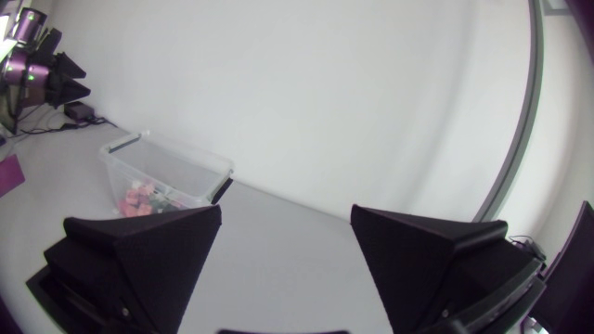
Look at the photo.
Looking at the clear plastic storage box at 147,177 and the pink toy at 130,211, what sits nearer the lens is the clear plastic storage box.
